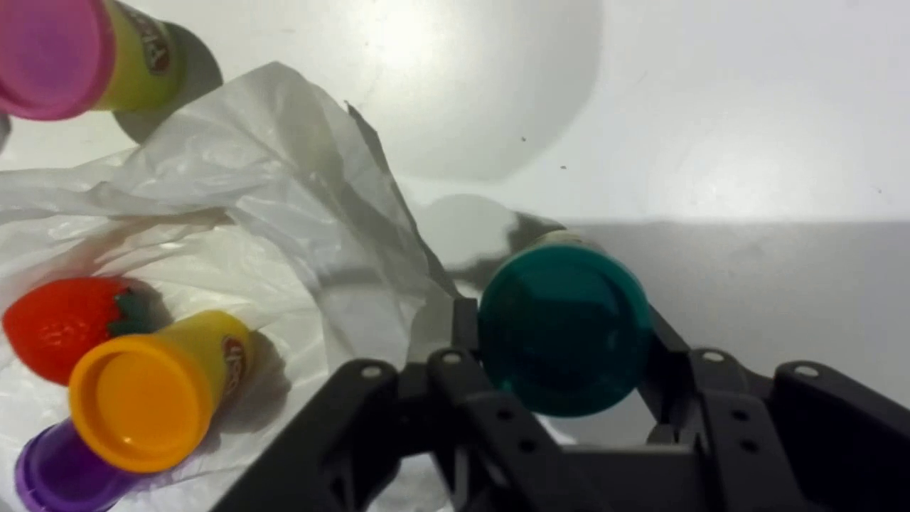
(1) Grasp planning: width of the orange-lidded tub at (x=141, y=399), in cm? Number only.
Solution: 4.6
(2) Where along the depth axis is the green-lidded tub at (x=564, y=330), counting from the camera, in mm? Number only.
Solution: 152
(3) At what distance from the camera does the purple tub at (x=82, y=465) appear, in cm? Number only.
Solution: 21.9
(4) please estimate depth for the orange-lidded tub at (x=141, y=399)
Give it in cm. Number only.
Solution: 19.5
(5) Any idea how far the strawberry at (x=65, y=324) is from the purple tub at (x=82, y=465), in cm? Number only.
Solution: 6.2
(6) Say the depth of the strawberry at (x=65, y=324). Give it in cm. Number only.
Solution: 20.6
